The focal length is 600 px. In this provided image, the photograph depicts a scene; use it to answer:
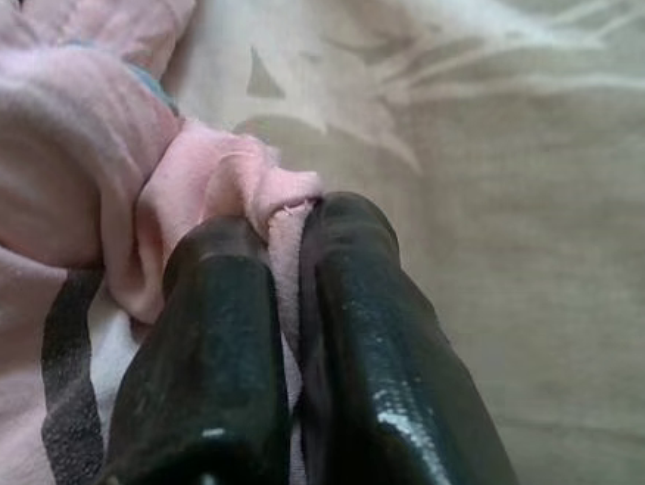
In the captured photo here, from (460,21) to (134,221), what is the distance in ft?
0.302

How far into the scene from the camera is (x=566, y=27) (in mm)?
134

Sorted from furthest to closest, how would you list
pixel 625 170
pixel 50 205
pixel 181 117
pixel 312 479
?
pixel 181 117 > pixel 625 170 > pixel 50 205 > pixel 312 479

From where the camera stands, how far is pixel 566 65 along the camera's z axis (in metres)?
0.129

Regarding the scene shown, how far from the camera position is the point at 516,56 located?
0.134m

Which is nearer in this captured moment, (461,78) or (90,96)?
(90,96)

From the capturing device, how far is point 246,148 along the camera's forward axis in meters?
0.116

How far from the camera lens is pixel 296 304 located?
8.5cm

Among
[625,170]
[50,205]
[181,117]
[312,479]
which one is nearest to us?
[312,479]

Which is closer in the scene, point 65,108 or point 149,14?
point 65,108

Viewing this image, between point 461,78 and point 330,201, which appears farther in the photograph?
point 461,78

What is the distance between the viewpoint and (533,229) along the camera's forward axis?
114 millimetres

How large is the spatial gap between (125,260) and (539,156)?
0.268 feet

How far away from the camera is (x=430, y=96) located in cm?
13.5

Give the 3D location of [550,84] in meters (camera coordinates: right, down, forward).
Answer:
(0.047, -0.033, 0.127)

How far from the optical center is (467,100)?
13.1 centimetres

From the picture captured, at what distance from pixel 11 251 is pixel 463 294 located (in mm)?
79

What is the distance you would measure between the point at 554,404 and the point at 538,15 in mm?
87

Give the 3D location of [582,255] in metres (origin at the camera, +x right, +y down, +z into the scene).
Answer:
(0.045, 0.002, 0.109)

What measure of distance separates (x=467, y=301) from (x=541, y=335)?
0.013 meters

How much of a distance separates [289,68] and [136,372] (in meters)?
0.104

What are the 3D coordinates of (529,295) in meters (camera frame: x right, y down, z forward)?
(0.036, 0.009, 0.108)

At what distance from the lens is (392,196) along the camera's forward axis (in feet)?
0.424
